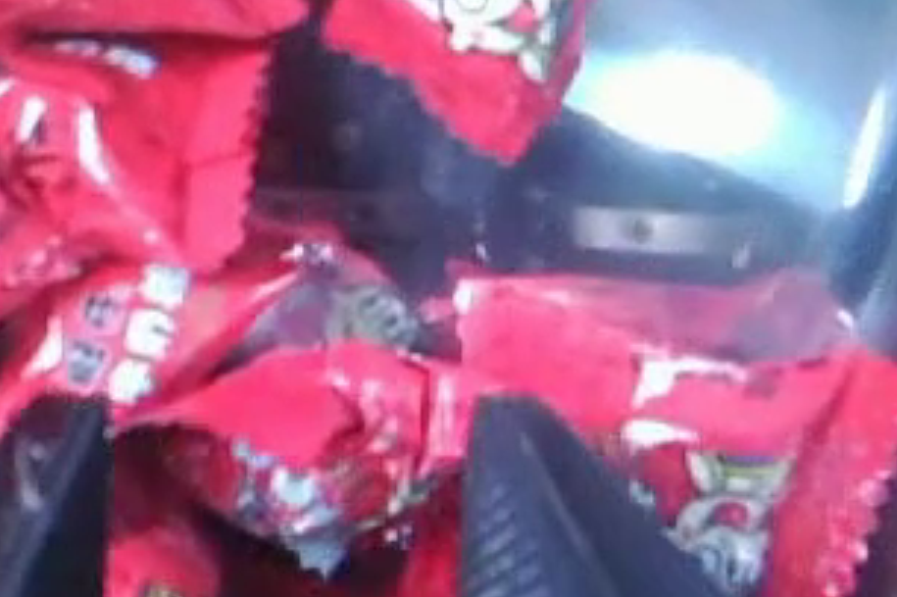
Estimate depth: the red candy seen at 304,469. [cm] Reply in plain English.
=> The camera is separated from the red candy seen at 304,469 by 12.9 centimetres.
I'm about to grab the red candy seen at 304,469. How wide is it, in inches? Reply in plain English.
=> The red candy seen at 304,469 measures 0.9 inches across.
